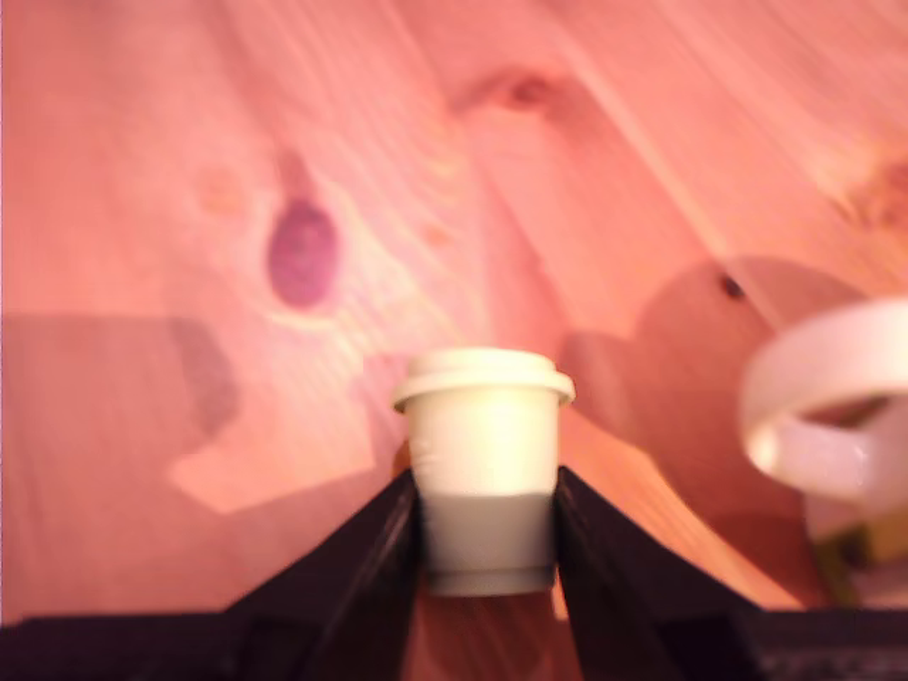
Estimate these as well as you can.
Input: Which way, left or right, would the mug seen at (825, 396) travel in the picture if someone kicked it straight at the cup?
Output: left
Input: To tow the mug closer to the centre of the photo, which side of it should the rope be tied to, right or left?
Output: left
